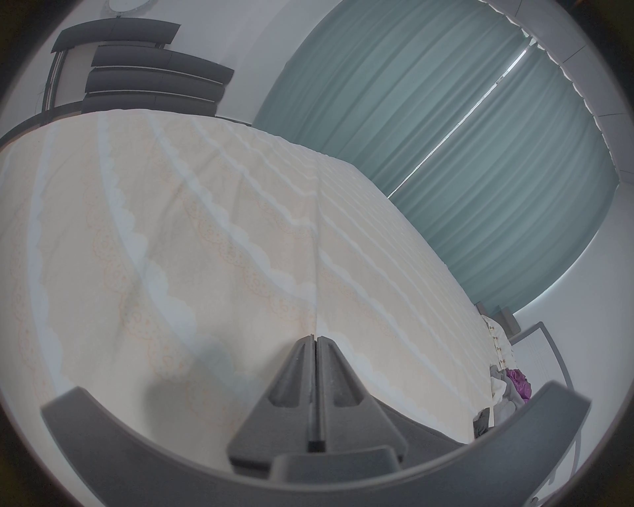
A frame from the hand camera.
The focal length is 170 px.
**Question:** Could you estimate how far the spot at pixel (289, 375) is from the camera?
**Answer:** ~0.062 meters

**Question:** Is the distance from the camera to the spot at pixel (276, 159) smaller than the distance from the camera to the spot at pixel (452, 298)? Reply YES or NO.
**Answer:** YES

**Question:** How much further away from here is the spot at pixel (164, 202) than the spot at pixel (331, 361)?
**Answer:** ~0.038 meters

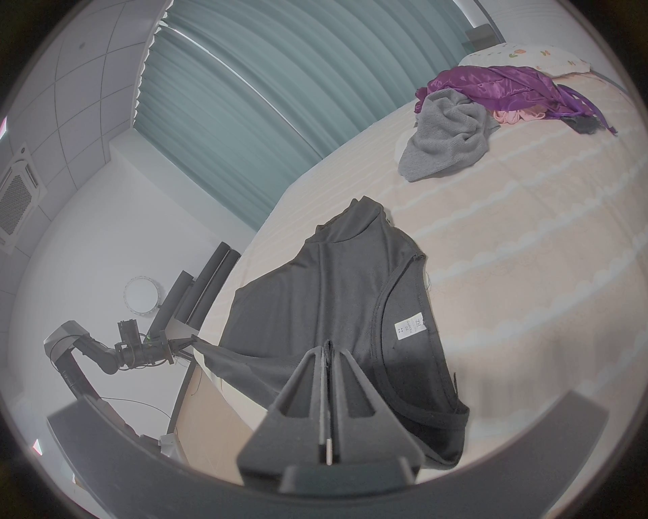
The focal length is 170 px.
**Question:** Could you estimate how far the spot at pixel (480, 223) is from the camera?
**Answer:** ~0.168 meters

**Question:** Is the distance from the camera to the spot at pixel (200, 394) smaller than the distance from the camera to the spot at pixel (229, 207)? Reply YES or NO.
**Answer:** YES

**Question:** How much further away from here is the spot at pixel (219, 279) than the spot at pixel (456, 139)?
**Answer:** ~1.914 meters

